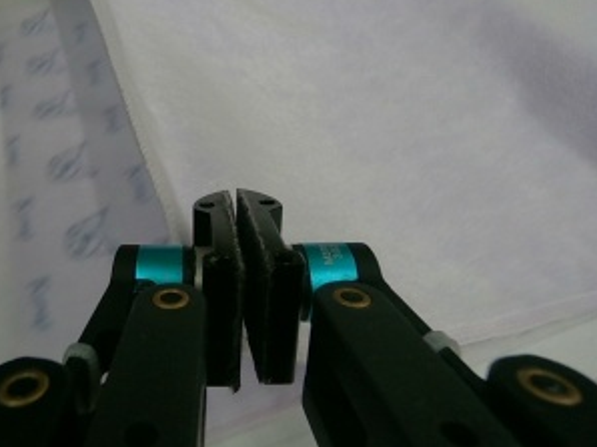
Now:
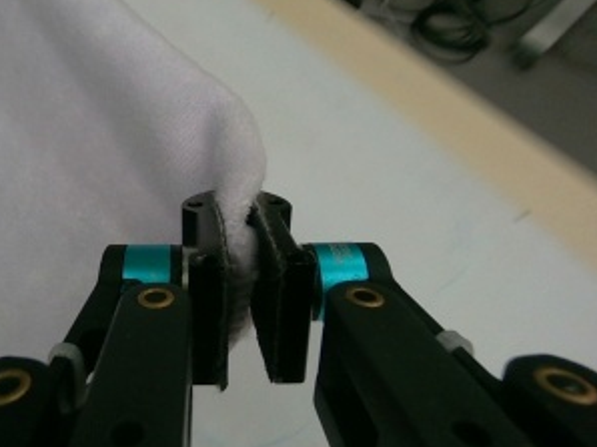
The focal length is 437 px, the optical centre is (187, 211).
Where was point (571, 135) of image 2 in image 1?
out of view
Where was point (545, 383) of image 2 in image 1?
on the gripper
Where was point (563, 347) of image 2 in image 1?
out of view
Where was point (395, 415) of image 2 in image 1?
on the gripper
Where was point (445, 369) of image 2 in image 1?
on the gripper
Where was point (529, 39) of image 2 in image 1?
out of view
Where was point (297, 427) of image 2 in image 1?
out of view
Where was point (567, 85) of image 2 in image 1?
out of view
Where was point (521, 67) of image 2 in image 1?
out of view
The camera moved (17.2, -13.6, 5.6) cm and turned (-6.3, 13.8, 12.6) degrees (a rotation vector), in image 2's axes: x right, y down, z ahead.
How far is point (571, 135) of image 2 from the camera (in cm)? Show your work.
In image 1: out of view, so can't triangulate
Depth by eye ≈ 105.0 cm
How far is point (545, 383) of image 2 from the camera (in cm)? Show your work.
In image 1: it moves with the camera, so can't triangulate
Depth by eye ≈ 5.3 cm
